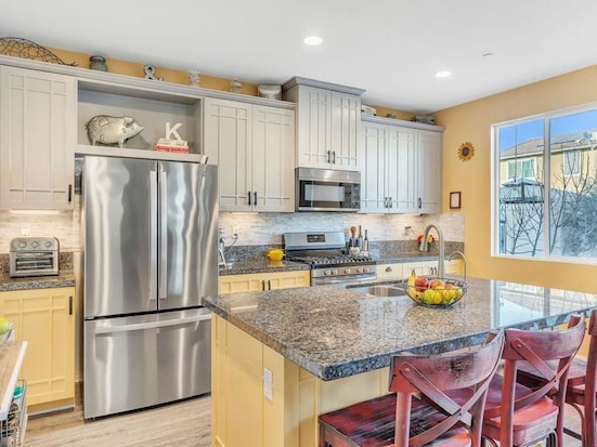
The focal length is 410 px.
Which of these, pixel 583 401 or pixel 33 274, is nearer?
pixel 583 401

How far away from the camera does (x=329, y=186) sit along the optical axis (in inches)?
170

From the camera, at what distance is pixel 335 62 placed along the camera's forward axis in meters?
3.61

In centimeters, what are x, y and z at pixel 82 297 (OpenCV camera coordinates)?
(-171, 59, 331)

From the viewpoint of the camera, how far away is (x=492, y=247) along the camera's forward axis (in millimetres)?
4584

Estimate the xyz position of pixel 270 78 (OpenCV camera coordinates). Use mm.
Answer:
(-272, -1416, 4026)

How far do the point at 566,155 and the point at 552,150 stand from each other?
146 mm

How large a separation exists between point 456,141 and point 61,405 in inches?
188

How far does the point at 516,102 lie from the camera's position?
429 cm

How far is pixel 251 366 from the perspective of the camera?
5.72ft

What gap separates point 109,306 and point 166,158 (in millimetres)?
1253

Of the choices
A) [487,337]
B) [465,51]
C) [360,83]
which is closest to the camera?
[487,337]

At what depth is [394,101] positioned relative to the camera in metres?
4.82

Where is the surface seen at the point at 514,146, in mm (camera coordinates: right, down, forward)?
(2359, -841, 4439)

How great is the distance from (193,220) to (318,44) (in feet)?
5.55

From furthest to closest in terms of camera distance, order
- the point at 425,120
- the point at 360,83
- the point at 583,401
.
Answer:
the point at 425,120 > the point at 360,83 > the point at 583,401

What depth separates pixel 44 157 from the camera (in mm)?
3093

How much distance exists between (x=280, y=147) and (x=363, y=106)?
132 cm

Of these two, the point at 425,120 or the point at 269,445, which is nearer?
the point at 269,445

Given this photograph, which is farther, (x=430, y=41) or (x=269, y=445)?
(x=430, y=41)

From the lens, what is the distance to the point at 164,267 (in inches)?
122

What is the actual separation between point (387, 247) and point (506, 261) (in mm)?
1381

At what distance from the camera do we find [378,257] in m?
4.81
